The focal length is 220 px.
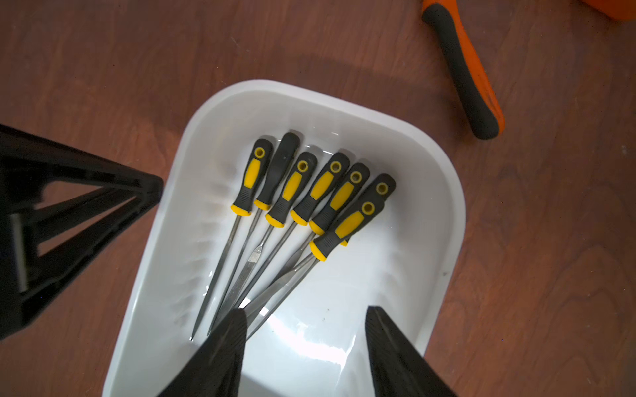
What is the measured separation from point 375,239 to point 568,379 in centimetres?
16.5

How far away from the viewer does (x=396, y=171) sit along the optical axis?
0.163 metres

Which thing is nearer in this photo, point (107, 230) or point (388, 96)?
point (107, 230)

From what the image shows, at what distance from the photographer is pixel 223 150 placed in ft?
0.535

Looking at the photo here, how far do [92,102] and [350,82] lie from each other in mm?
246

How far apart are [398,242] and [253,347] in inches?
5.79

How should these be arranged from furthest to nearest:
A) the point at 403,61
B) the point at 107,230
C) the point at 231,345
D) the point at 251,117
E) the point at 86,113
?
1. the point at 86,113
2. the point at 403,61
3. the point at 251,117
4. the point at 107,230
5. the point at 231,345

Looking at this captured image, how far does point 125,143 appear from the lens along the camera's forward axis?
0.687 ft

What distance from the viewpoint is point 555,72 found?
0.167 metres

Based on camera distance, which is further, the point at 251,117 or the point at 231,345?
the point at 251,117

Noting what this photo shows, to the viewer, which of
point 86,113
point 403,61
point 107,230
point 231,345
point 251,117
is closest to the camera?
point 231,345

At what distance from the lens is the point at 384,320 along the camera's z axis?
8.2cm

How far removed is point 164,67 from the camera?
20.6 centimetres

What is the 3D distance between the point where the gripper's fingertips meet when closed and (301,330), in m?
0.106

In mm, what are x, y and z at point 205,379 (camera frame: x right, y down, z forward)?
(-29, 47, 61)

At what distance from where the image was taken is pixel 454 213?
10.9cm

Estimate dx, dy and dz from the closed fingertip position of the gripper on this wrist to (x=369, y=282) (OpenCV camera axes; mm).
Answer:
(48, 14, 85)

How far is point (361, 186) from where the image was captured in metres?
0.172

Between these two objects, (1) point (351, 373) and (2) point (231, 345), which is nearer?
(2) point (231, 345)

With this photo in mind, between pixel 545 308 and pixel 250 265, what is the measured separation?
228mm

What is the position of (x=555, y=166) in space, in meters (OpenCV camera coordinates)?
(0.183, -0.020, 0.166)

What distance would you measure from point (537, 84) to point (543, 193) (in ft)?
0.252

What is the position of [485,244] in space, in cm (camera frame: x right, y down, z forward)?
(13.4, 3.5, 17.1)

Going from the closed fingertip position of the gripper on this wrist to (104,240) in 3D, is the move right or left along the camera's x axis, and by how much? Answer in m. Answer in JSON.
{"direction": "left", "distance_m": 0.098}

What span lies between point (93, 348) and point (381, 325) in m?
0.281

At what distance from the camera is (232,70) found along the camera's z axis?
199 millimetres

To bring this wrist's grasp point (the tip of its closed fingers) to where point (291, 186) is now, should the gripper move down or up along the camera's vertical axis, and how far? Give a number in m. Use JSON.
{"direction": "up", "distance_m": 0.057}
